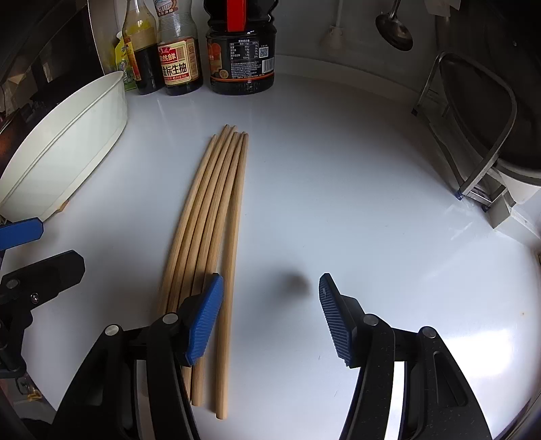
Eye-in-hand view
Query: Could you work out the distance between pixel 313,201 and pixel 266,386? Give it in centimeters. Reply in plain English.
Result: Between pixel 313,201 and pixel 266,386, the distance is 13.9 centimeters.
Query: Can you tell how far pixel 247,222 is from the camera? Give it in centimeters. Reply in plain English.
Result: Pixel 247,222 has a depth from the camera of 15.3 centimeters.
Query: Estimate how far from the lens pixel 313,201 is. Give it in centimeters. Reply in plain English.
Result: The camera sees pixel 313,201 at a depth of 16.5 centimeters.
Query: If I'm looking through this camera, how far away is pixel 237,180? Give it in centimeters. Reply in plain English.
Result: From the lens, pixel 237,180 is about 16.9 centimeters away.
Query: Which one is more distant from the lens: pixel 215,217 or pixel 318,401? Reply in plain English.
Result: In terms of distance to the camera, between pixel 215,217 and pixel 318,401 the larger belongs to pixel 215,217.
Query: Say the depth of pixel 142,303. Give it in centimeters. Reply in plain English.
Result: By my estimate, pixel 142,303 is 11.9 centimeters from the camera.
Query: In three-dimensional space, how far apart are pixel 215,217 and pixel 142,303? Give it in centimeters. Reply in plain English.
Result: distance from pixel 215,217 to pixel 142,303 is roughly 8.4 centimeters
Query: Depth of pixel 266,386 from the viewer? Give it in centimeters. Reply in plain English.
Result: The distance between the lens and pixel 266,386 is 9.9 centimeters.
